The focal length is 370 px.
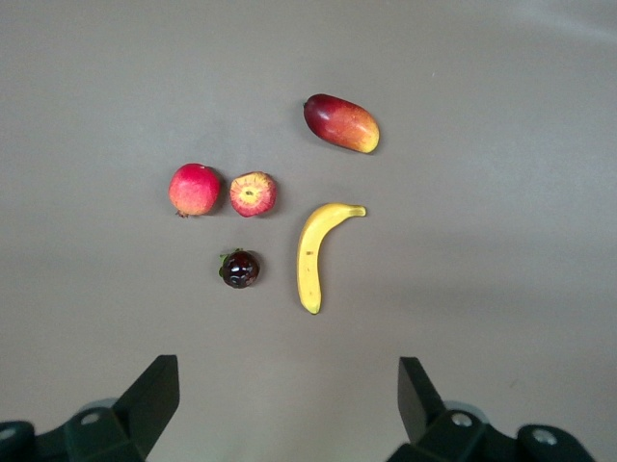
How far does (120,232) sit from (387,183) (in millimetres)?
455

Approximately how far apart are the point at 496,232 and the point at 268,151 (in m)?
0.391

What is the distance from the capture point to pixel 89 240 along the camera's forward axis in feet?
2.097

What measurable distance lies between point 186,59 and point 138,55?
7.9cm

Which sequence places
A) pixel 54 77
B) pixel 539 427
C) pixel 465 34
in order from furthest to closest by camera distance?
pixel 54 77 > pixel 465 34 > pixel 539 427

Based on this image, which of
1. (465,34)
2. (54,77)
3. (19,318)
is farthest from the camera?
(19,318)

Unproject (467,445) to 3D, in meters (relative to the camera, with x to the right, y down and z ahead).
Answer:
(0.039, 0.053, 0.094)

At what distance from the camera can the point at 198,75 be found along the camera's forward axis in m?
0.594

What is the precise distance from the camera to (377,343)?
0.636 meters

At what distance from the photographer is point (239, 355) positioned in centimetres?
65.3

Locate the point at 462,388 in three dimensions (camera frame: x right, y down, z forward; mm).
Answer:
(258, 263, 636)

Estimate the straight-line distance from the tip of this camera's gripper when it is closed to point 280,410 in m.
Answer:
0.558

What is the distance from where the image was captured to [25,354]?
26.49 inches

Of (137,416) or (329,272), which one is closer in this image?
(137,416)

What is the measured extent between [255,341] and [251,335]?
1.3 centimetres

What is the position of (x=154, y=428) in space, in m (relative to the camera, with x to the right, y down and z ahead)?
(-0.054, 0.066, 0.127)

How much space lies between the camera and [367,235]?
0.614 m

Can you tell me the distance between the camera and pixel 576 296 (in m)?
0.603

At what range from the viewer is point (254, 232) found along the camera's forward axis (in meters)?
0.624

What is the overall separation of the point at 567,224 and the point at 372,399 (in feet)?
1.419

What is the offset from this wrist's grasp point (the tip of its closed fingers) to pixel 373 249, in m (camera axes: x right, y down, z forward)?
(0.112, -0.038, 0.452)

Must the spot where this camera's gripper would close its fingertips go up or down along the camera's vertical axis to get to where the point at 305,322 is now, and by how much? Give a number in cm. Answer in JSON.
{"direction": "down", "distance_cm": 8.8}

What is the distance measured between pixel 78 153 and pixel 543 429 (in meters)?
0.716

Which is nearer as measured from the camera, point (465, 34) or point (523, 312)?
point (465, 34)

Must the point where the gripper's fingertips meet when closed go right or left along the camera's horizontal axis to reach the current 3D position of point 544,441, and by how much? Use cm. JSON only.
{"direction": "right", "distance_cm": 6.9}

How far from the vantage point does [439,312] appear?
622 mm

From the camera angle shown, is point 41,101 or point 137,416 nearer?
point 137,416
